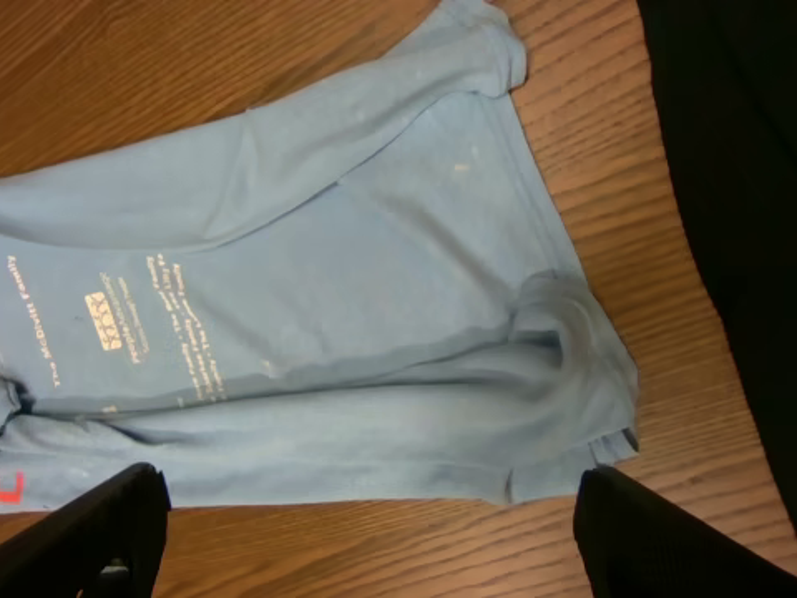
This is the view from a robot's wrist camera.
Query: From which side should air be blown at the fabric at (263, 301) to move it away from the photo's middle, left or right?
A: right B: left
Result: A
Query: Would the NumPy slice img[:, :img.shape[1] // 2] include the part of the black cloth at (779, 72)?
A: no B: yes
Result: A
Query: If something struck the black cloth at (779, 72) on its right as seen in the photo, would the black cloth at (779, 72) move toward the middle or the edge of the frame?
A: the middle B: the edge
Result: A
